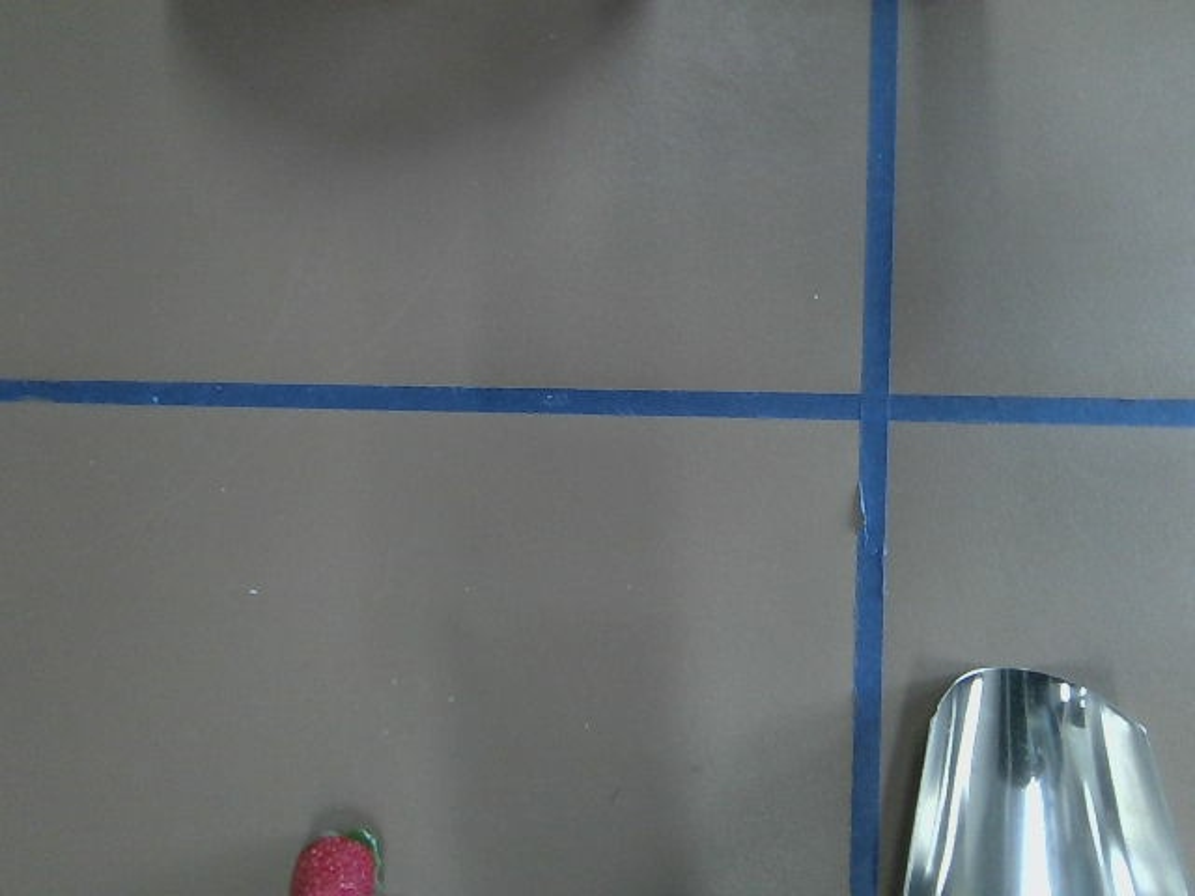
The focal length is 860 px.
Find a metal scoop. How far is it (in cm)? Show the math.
Location: (1037, 784)
Endpoints: (919, 782), (1158, 782)
Span in the image = 1158 - 919 = 239 px
True span ≈ 8.2 cm
Depth = focal length · true span / span in the image = 860 · 8.2 / 239 = 29.5 cm
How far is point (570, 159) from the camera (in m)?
0.342
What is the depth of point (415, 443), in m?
0.346
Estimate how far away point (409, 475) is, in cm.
34.6
